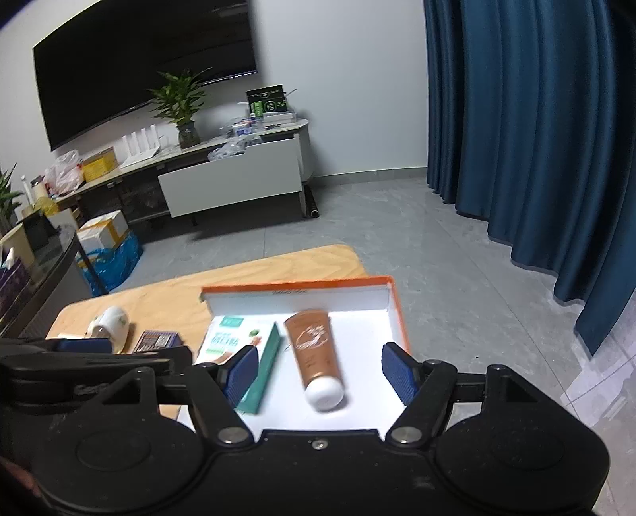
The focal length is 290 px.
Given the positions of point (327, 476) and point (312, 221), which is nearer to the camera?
point (327, 476)

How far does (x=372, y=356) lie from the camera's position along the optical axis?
29.2 centimetres

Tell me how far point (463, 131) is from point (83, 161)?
196.4cm

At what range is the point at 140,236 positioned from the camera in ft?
4.680

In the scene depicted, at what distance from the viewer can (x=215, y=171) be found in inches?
43.03

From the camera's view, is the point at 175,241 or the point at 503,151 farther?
the point at 175,241

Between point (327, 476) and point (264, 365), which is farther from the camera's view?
point (264, 365)

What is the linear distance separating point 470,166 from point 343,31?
0.923 m

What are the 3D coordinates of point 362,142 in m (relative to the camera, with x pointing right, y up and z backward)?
(0.242, 0.760, -1.514)

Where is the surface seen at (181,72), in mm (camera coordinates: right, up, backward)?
(-677, 1019, -1082)

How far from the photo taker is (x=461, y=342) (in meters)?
0.735

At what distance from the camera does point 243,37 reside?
3.417 feet

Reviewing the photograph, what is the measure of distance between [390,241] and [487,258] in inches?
15.77

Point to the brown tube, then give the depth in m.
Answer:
[314, 349], 0.275 m

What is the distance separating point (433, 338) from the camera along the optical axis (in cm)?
76.5

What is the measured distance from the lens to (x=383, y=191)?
1.544 metres

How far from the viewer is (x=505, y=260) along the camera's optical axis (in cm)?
98.0

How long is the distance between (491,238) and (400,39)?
1121 mm
